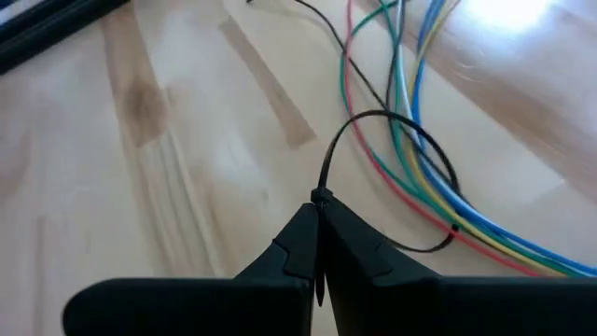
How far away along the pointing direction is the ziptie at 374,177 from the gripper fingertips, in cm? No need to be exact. approx. 8 centimeters
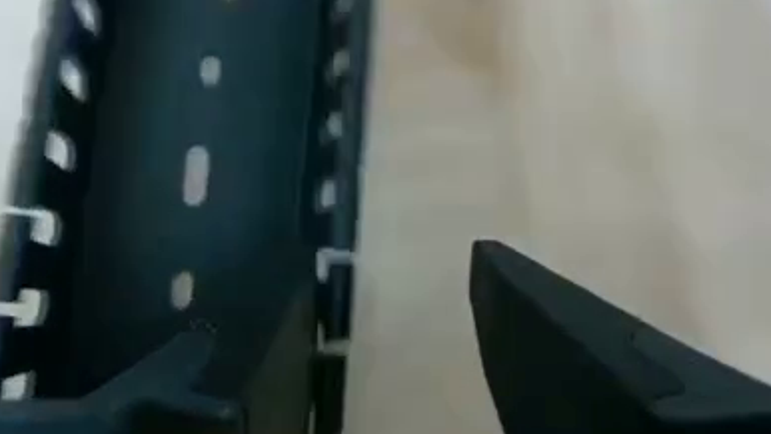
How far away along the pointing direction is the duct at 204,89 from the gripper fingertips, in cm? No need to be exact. approx. 5 centimeters
